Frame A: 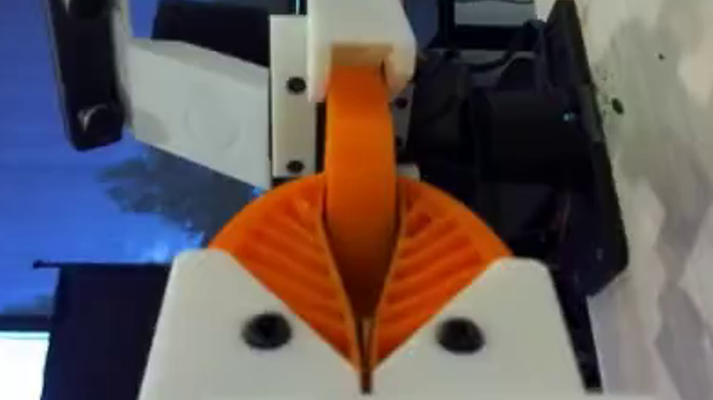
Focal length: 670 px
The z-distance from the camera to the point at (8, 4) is 2557 mm.
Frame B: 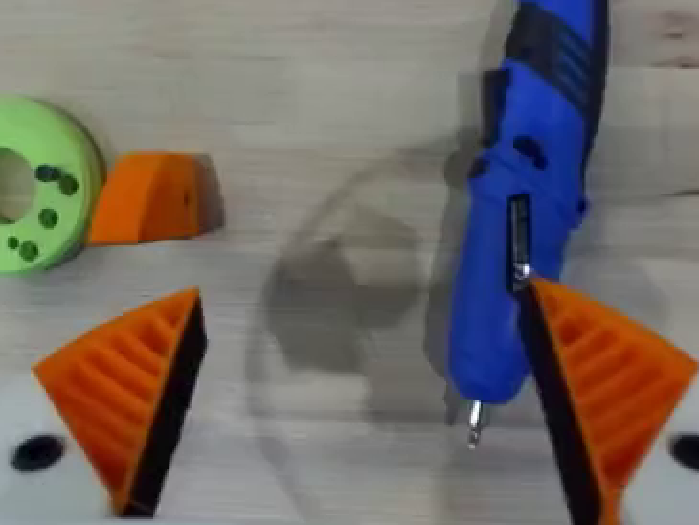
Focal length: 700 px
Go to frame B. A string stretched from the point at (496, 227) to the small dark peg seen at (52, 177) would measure 208 mm.
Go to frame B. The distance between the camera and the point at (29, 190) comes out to 360 mm.
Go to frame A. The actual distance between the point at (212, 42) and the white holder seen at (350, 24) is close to 151 mm.
